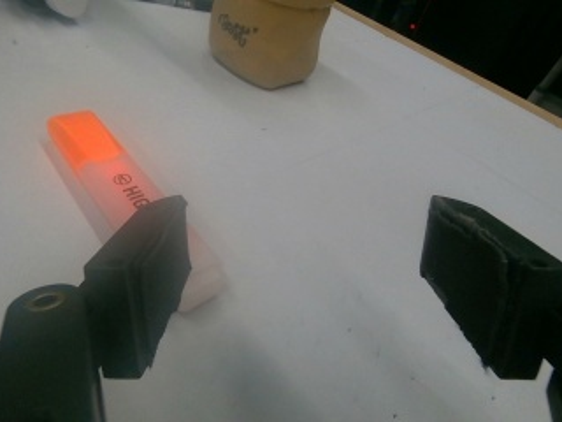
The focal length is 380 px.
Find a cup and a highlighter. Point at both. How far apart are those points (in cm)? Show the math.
Cup: at (266, 41), depth ≈ 25.3 cm
Highlighter: at (109, 180), depth ≈ 15.8 cm
Gap in the image plane ≈ 11.8 cm
Depth gap = 25.3 - 15.8 = 9.5 cm
Straight-line distance = sqrt(gap in the image plane^2 + depth gap^2) = sqrt(11.8^2 + 9.5^2) = 15.1 cm
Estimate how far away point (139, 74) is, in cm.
25.3
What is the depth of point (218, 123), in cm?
23.1
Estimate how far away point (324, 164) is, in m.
0.23
